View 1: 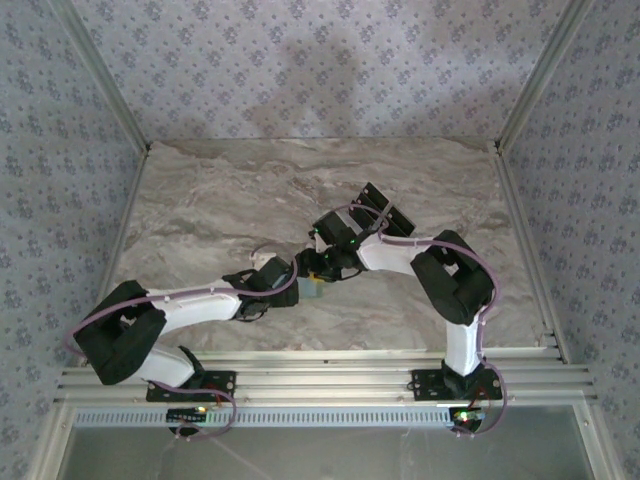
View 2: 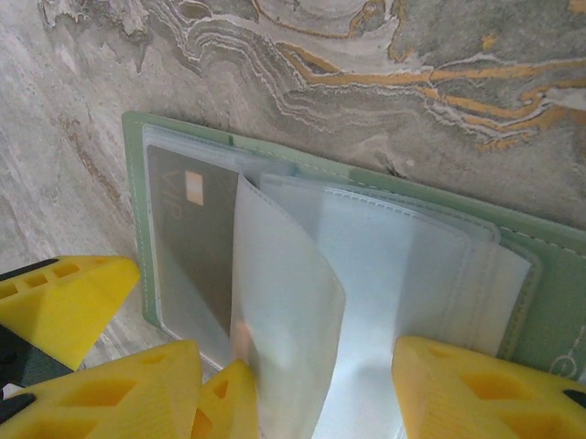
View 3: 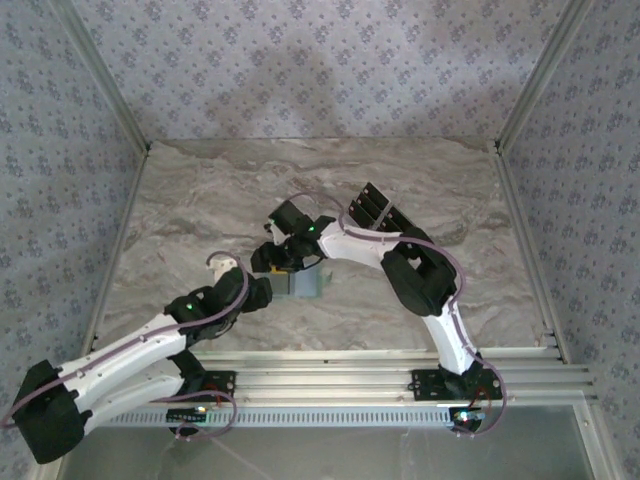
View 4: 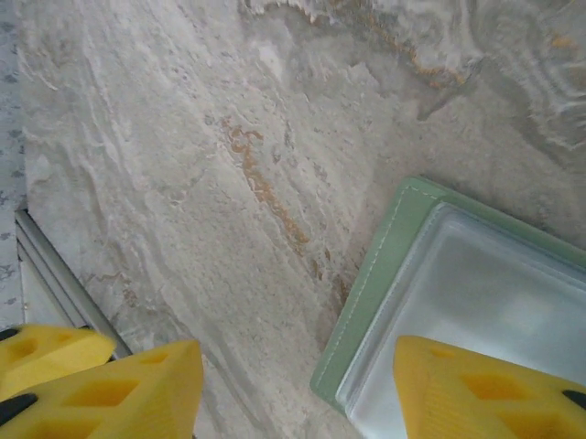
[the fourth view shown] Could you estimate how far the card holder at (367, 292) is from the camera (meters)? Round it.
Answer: 0.13 m
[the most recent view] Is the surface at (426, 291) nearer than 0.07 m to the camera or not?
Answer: no
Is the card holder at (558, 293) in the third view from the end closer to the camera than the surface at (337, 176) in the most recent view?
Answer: yes
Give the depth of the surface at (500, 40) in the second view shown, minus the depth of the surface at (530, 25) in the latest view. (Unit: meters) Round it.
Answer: -0.02 m
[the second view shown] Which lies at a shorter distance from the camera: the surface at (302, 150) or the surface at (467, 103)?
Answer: the surface at (467, 103)
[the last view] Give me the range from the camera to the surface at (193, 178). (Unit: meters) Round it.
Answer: 0.19 m
